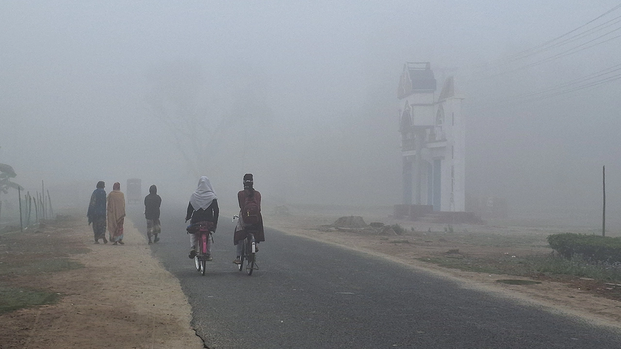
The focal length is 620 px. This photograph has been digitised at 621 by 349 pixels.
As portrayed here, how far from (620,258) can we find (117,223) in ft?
50.7

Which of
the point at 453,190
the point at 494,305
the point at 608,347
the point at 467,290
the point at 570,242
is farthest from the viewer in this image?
the point at 453,190

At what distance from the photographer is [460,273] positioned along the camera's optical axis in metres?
14.4

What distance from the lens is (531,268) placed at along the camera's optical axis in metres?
15.7

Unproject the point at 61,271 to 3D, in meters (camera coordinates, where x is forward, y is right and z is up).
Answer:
(13.66, -5.47, -2.13)

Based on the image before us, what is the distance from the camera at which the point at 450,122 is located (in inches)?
2030

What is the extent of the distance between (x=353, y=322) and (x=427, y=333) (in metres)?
1.04

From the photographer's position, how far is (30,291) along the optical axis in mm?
10445

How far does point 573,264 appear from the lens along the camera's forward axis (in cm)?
1644

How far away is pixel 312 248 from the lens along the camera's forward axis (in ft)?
64.0

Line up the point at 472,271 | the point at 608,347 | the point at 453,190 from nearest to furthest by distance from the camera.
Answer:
the point at 608,347 < the point at 472,271 < the point at 453,190

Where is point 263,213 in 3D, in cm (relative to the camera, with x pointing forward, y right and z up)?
(5781, -440, -363)

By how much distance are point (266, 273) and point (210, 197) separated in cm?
197

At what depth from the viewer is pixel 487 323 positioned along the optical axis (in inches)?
311

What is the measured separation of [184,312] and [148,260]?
7.53 metres

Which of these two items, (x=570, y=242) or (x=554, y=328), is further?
(x=570, y=242)

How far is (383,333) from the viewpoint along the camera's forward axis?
23.9 feet

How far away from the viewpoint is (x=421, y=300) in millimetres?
9664

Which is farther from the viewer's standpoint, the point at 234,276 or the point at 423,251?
the point at 423,251

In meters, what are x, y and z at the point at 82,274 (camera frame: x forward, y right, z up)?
(13.13, -4.81, -2.11)

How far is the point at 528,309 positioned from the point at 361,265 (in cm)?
597

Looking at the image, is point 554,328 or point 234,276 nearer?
point 554,328

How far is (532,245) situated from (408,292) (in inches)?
748
